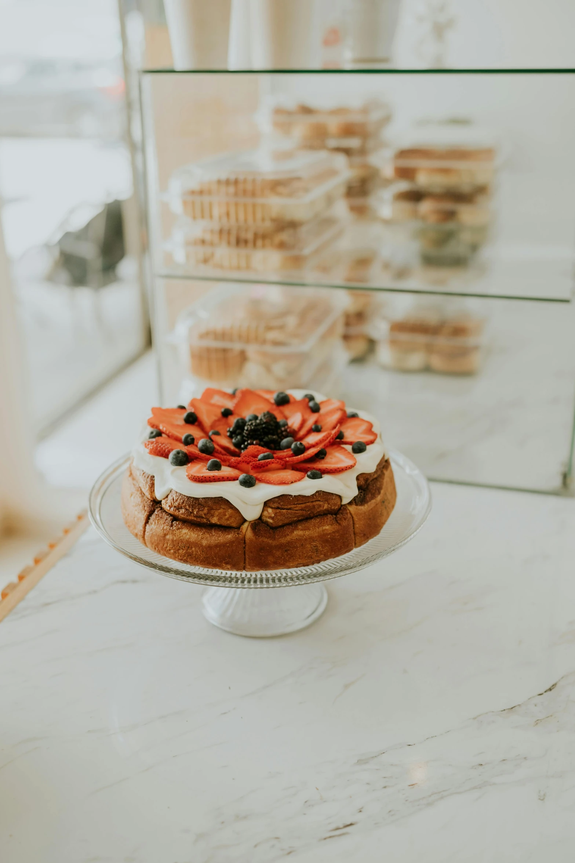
depth of the round cake located at (x=258, y=482) (m): 0.98
camera proximity the plastic container located at (x=258, y=185) vs the glass cake stand located at (x=265, y=601): glass cake stand
the round cake located at (x=258, y=482) to the plastic container located at (x=258, y=185) dist (m): 0.43
depth at the surface at (x=472, y=143) (m): 1.45
depth at the surface at (x=491, y=479) (m): 1.32
estimated depth of the surface at (x=457, y=314) (m): 1.49
